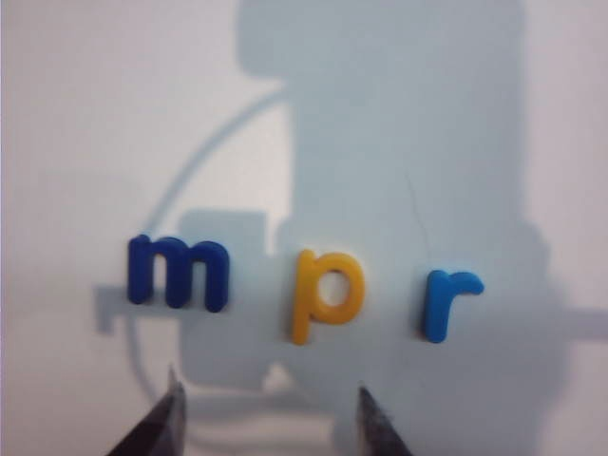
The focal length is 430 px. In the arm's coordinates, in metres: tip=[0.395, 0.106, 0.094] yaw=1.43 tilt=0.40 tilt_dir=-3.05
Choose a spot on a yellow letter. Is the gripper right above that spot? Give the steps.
Yellow letter: pixel (309, 304)
Going straight down, the gripper lands at: (299, 315)
Error right in the image ~ 0.004 m
Error up in the image ~ 0.004 m
Image right, in the arm's axes = (cos(yaw), sin(yaw)) = (cos(1.43), sin(1.43)) = (0.140, 0.990)
Image up, in the arm's axes = (-sin(yaw), cos(yaw)) = (-0.990, 0.140)
Move = error right * image right + error up * image up = 0.004 * (0.140, 0.990) + 0.004 * (-0.990, 0.140) = (-0.003, 0.005) m
Target = tip + move = (0.395, 0.106) + (-0.003, 0.005) = (0.392, 0.111) m
Length of the move = sqrt((-0.003)**2 + 0.005**2) = 0.006 m
Lined up (within 0.02 m)? 0.006 < 0.02, so yes
